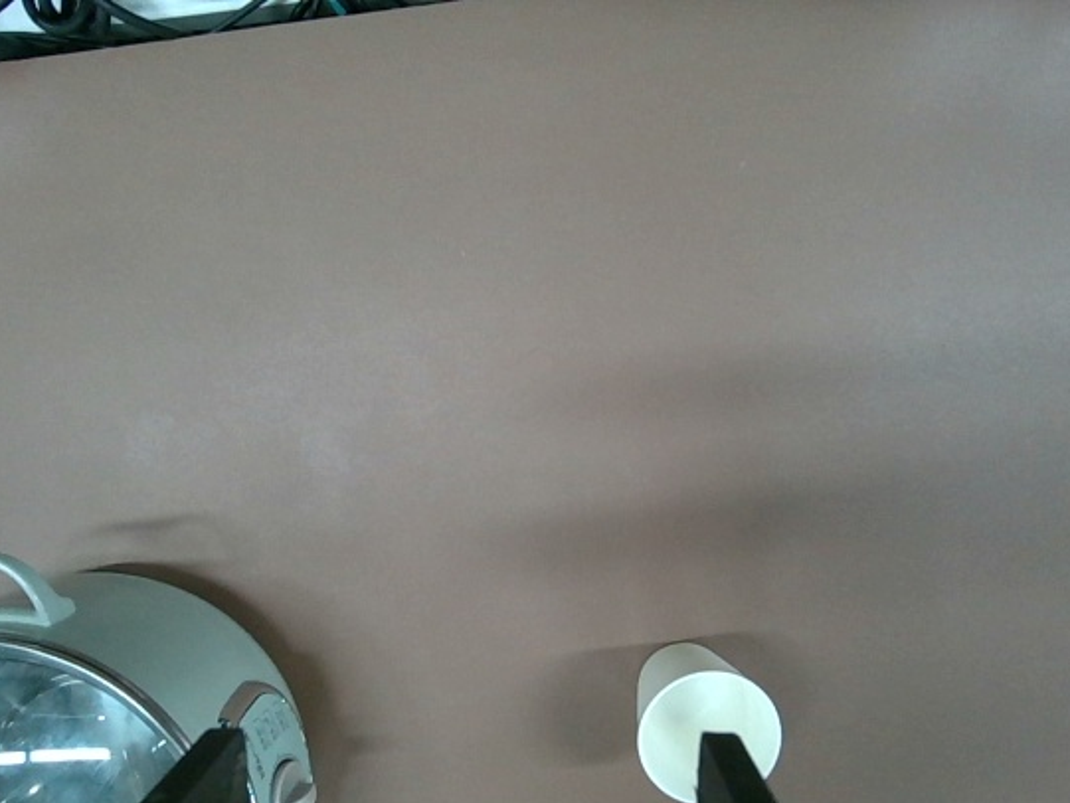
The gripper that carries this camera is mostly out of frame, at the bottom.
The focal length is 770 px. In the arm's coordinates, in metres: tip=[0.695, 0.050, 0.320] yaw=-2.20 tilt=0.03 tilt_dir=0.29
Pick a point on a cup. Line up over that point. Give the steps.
Cup: pixel (693, 693)
Going straight down, the gripper lands at: (517, 545)
Offset right in the image ≈ 0.095 m
Offset up in the image ≈ -0.071 m
Image right, in the arm's axes = (cos(yaw), sin(yaw)) = (cos(-2.20), sin(-2.20)) = (-0.589, -0.808)
Image up, in the arm's axes = (-sin(yaw), cos(yaw)) = (0.808, -0.589)
Move = offset right · image right + offset up · image up = 0.095 · (-0.589, -0.808) + (-0.071) · (0.808, -0.589) = (-0.113, -0.035) m
Goal = tip + move = (0.695, 0.050) + (-0.113, -0.035) = (0.582, 0.015) m
Length of the move = √((-0.113)² + (-0.035)²) = 0.118 m
Lined up before moving (within 0.02 m)? 0.118 ≥ 0.02, so no
